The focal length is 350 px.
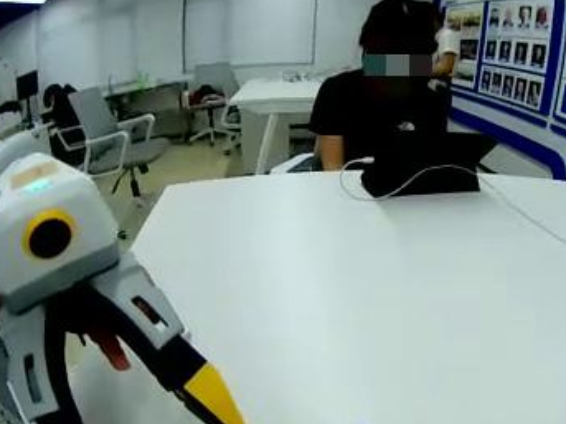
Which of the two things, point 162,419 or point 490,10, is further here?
point 490,10

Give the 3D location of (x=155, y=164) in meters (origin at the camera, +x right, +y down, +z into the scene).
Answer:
(-1.428, -0.572, 3.707)

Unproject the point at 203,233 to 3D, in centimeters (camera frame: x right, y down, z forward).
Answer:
(-10.9, 2.6, 46.9)

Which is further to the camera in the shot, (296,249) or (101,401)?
(296,249)

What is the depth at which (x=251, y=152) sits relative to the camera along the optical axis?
2843 millimetres

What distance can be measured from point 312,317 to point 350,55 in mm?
4539

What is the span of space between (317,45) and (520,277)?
14.508 ft

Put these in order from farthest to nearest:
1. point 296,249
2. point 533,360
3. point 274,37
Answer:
point 274,37 > point 296,249 > point 533,360

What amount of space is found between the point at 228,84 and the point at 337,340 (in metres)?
4.189

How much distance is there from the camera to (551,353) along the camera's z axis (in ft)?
0.746

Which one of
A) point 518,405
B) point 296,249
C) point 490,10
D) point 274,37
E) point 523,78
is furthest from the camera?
point 274,37

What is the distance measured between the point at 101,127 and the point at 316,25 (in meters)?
3.087

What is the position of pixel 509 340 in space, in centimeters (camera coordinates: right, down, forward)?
(20.5, 11.3, 25.2)

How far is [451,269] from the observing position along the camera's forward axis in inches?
14.24

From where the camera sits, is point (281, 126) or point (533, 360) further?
point (281, 126)

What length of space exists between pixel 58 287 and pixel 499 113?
3.538 m

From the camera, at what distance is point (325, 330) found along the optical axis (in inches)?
11.37

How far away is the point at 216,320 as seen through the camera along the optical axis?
0.310m

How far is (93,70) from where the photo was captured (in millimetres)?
3984

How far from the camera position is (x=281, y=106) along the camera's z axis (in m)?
1.920

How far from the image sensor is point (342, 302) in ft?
1.061

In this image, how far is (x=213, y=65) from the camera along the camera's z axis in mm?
3962

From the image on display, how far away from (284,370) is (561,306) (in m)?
0.313
